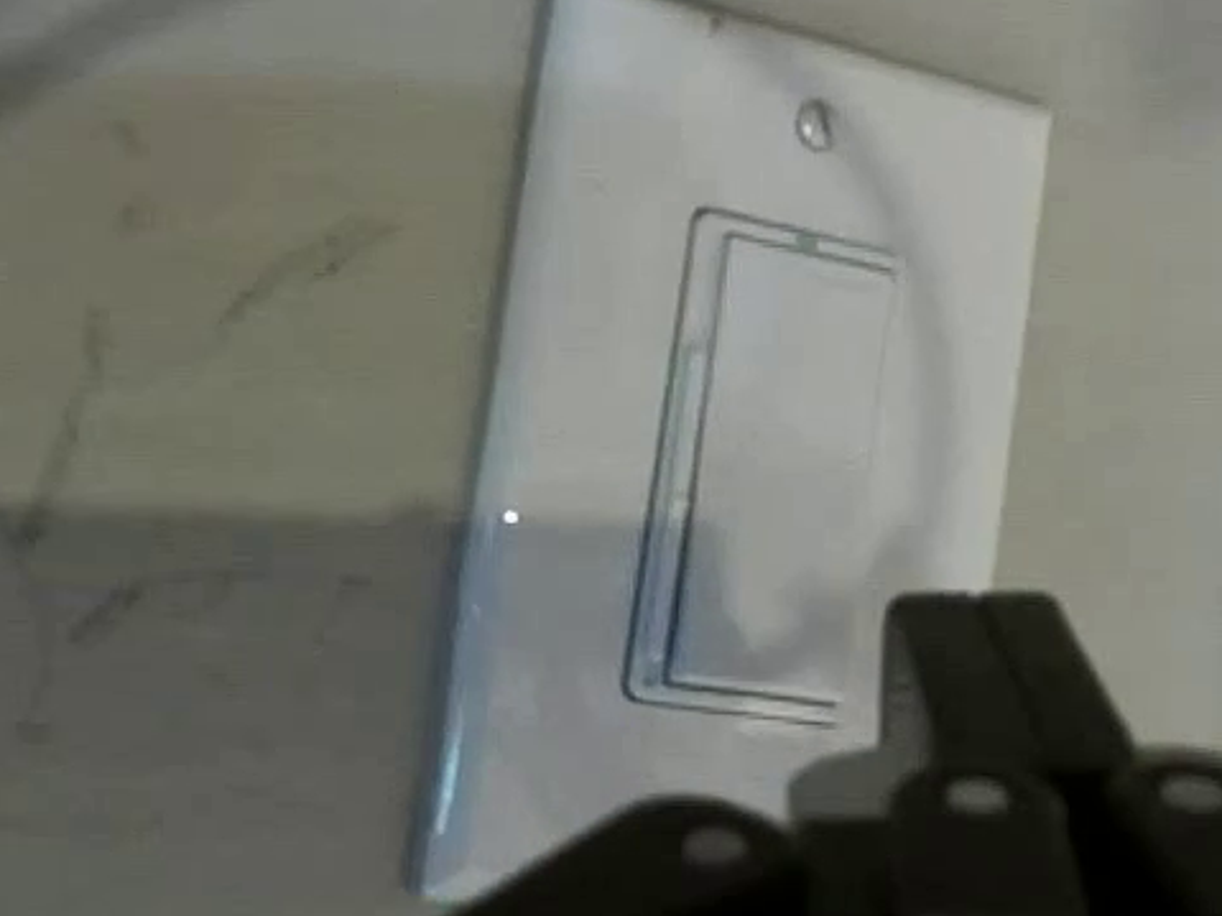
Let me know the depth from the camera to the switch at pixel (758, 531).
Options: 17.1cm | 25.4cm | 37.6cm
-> 25.4cm
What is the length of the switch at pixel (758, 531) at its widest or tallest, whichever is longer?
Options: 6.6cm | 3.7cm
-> 6.6cm
